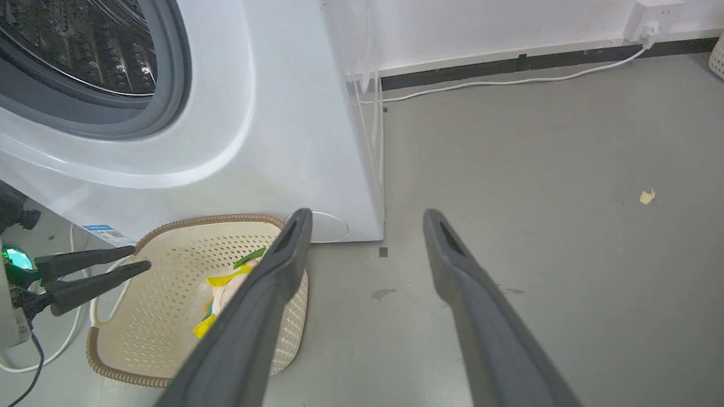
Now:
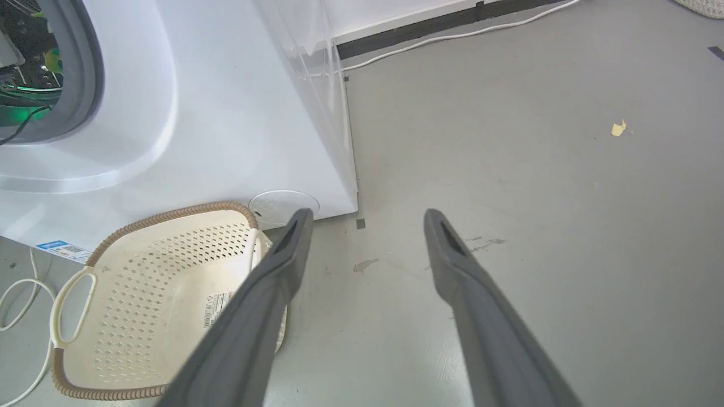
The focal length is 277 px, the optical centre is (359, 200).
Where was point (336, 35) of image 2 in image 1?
[382, 69]
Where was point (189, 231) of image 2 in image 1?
[225, 235]
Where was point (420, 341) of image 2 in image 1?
[427, 377]
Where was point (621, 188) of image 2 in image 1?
[644, 256]
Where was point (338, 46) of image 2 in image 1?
[382, 79]
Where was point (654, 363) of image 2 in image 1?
out of view
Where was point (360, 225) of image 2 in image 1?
[382, 253]
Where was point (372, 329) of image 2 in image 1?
[382, 357]
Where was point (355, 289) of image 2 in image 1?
[370, 315]
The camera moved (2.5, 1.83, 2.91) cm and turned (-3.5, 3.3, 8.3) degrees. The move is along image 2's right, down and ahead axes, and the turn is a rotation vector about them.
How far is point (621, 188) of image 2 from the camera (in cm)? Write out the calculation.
Same point in image 1: (644, 256)
Lens distortion: too large to triangulate
Depth by eye ≈ 43.8 cm
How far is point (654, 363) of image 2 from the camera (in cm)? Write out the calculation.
Same point in image 1: out of view, so can't triangulate
Depth by eye ≈ 31.9 cm
